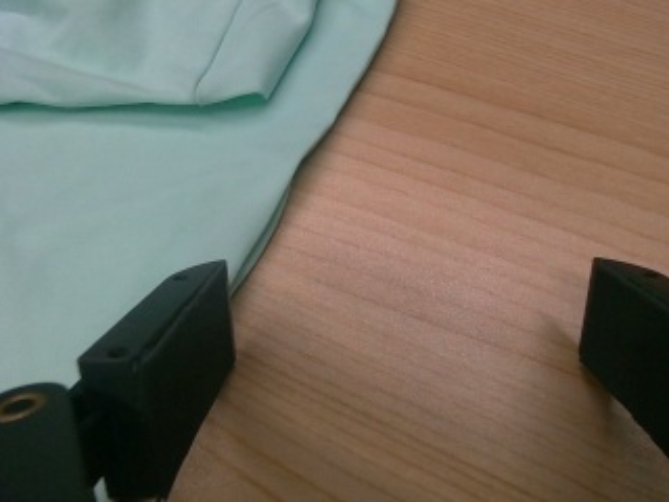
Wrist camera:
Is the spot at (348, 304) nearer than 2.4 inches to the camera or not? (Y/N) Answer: N
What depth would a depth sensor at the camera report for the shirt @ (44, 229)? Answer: The shirt @ (44, 229) sits about 4.9 inches away.
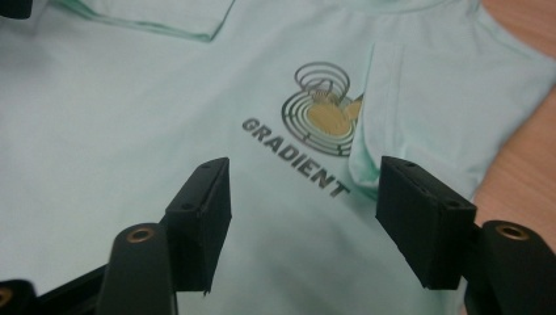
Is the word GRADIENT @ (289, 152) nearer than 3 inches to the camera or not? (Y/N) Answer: N
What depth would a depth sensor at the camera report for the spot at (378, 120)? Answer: The spot at (378, 120) sits about 6.4 inches away.
